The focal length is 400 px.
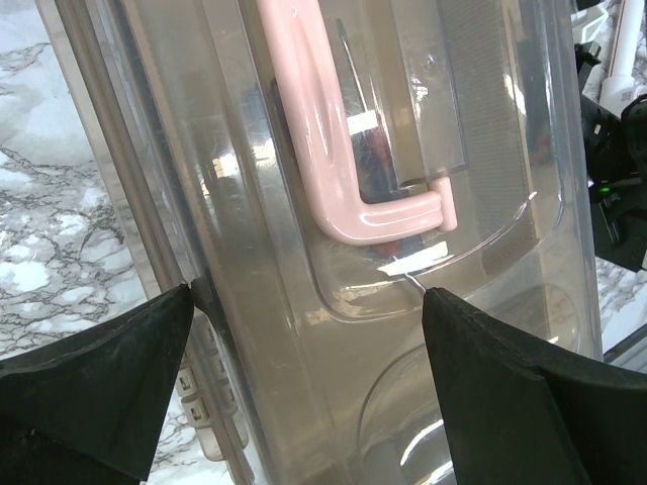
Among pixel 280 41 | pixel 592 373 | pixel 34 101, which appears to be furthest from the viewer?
pixel 34 101

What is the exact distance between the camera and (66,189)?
28.0cm

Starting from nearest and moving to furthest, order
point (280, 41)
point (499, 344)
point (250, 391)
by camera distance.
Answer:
1. point (499, 344)
2. point (280, 41)
3. point (250, 391)

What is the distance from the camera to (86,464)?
0.08 metres

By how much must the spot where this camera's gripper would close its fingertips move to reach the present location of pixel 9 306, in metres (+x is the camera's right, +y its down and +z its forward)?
(-0.214, 0.023, 0.123)

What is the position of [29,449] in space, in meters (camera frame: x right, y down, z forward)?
(-0.050, 0.034, 0.066)

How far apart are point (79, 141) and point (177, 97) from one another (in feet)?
0.67

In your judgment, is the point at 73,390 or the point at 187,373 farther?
the point at 187,373

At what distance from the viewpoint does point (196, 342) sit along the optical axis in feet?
0.50

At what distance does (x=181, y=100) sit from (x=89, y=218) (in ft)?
0.68

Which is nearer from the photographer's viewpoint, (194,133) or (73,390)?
(73,390)

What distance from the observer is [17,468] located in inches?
2.61

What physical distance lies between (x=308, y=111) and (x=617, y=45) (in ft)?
1.89

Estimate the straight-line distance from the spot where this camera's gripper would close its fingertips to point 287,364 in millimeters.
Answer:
28

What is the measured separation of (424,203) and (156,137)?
3.94 inches

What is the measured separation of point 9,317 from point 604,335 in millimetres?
707

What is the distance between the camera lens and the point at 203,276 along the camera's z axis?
0.452ft

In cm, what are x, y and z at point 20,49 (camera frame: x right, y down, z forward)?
(-20.3, -13.2, 26.1)

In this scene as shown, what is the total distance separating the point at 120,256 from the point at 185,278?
7.30 inches

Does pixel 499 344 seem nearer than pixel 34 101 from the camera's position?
Yes

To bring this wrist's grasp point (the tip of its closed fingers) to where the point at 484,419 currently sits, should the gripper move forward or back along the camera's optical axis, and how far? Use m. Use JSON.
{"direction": "back", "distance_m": 0.057}

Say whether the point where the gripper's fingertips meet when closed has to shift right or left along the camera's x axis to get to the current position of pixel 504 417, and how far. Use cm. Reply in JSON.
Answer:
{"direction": "right", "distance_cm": 4.3}

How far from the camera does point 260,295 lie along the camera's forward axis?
14.3 centimetres

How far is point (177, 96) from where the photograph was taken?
4.88 inches

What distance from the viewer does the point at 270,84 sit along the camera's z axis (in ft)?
0.44

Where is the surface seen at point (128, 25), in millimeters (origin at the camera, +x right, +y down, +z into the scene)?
(-60, -67, 119)

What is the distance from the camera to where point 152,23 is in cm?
12.0
